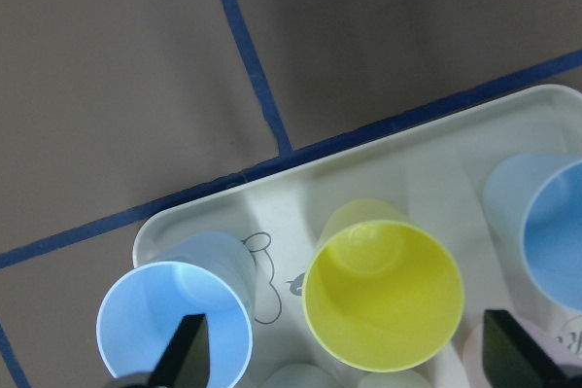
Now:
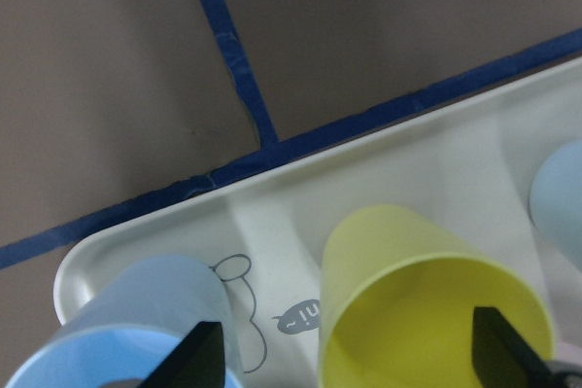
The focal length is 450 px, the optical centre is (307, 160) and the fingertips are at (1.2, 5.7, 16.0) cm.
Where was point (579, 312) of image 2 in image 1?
[529, 292]
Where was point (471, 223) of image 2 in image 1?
[438, 216]
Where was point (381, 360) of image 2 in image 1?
[359, 309]
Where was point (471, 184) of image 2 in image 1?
[437, 186]
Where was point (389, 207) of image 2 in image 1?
[371, 201]
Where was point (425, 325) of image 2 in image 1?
[395, 287]
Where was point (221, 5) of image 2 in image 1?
[253, 55]
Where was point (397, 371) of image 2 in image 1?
[370, 317]
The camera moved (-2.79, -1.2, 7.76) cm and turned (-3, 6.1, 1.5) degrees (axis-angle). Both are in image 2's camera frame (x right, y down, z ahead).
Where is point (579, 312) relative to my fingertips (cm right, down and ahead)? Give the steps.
Match in image 1: (529, 292)
Lens distortion: small
Corrected for the turn = (529, 292) rotated by (3, -6.1, -1.5) degrees = (473, 257)
Parallax in x = 473 - 579 = -106 px
Pixels from centre = 473 - 307 = 166 px
Depth = (focal length * move right - pixels from centre * move ahead) / parallax = (450 * (-2.79) - 166 * 7.76) / (-106) = (-1255.5 - 1288.16) / (-106) = -2543.66 / (-106) = 24.0 cm
Right of the camera = (x - centre x) * depth / focal length = (579 - 307) * 24.0 / 450 = 14.5 cm
Down from the camera = (y - centre y) * depth / focal length = (312 - 160) * 24.0 / 450 = 8.1 cm
From the fingertips = (right, down, depth) - fingertips = (14.5, 8.1, 24.0) - (1.2, 5.7, 16.0) = (13.3, 2.4, 8.0) cm
Between the fingers? no
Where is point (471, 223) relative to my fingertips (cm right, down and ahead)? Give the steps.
Match in image 1: (438, 216)
Lens distortion: small
Corrected for the turn = (438, 216) rotated by (3, -6.1, -1.5) degrees = (388, 188)
Parallax in x = 388 - 471 = -83 px
Pixels from centre = 388 - 307 = 81 px
Depth = (focal length * move right - pixels from centre * move ahead) / parallax = (450 * (-2.79) - 81 * 7.76) / (-83) = (-1255.5 - 628.56) / (-83) = -1884.06 / (-83) = 22.7 cm
Right of the camera = (x - centre x) * depth / focal length = (471 - 307) * 22.7 / 450 = 8.3 cm
Down from the camera = (y - centre y) * depth / focal length = (223 - 160) * 22.7 / 450 = 3.2 cm
From the fingertips = (right, down, depth) - fingertips = (8.3, 3.2, 22.7) - (1.2, 5.7, 16.0) = (7.1, -2.5, 6.7) cm
Between the fingers? no
